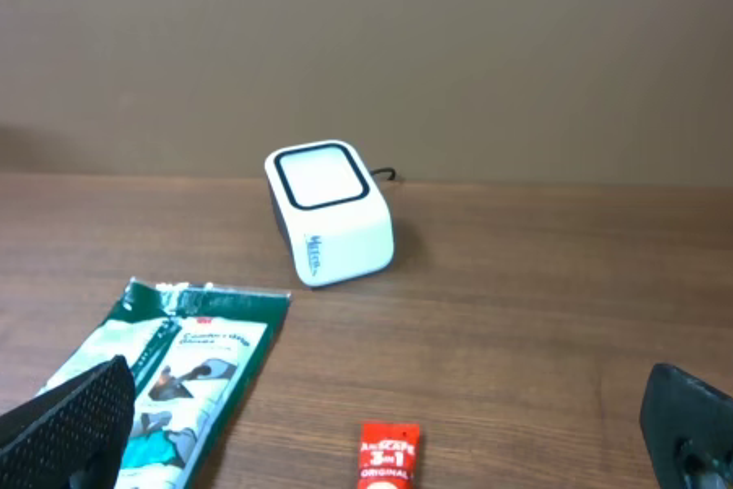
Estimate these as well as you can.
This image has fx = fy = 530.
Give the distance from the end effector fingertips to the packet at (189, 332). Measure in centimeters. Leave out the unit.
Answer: 33.0
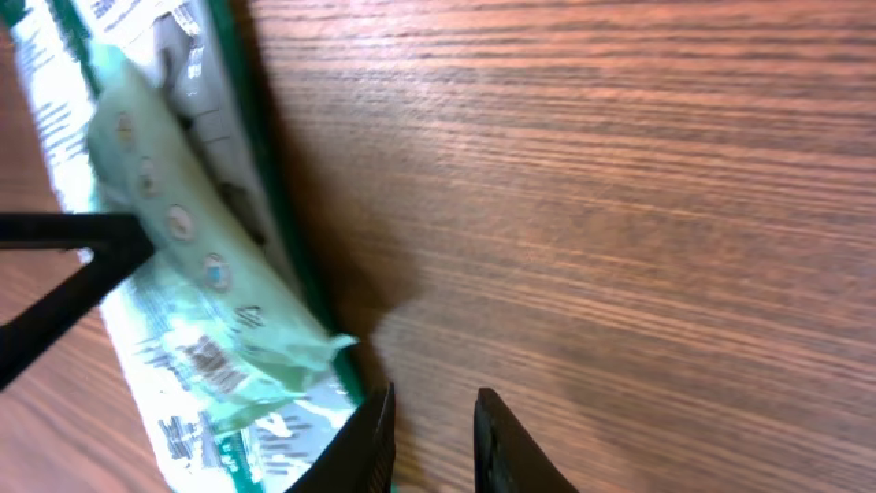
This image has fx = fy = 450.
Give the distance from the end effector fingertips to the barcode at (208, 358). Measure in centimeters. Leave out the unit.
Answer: 11.2
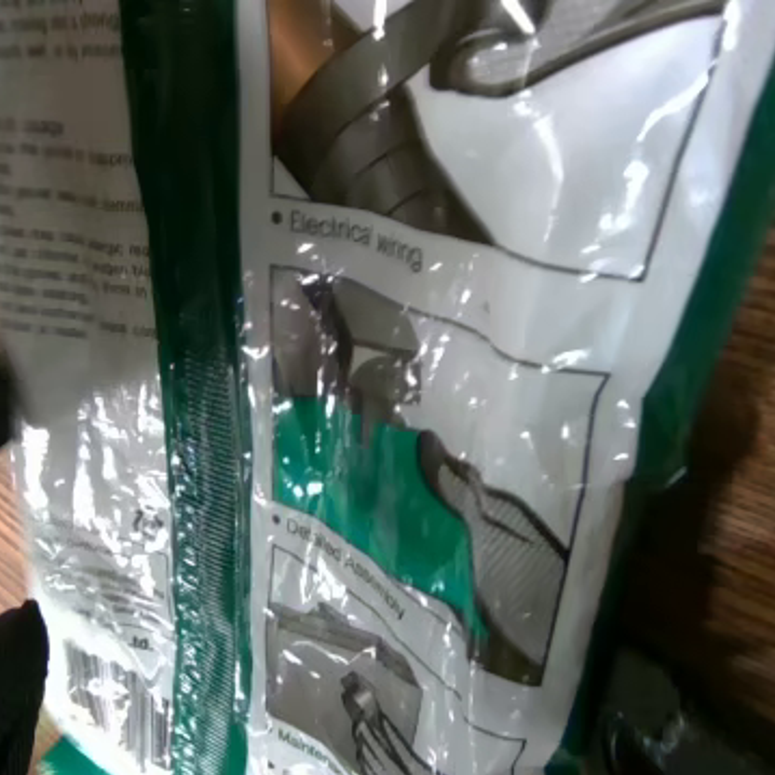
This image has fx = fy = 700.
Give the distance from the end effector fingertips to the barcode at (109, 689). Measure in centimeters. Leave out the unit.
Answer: 7.6
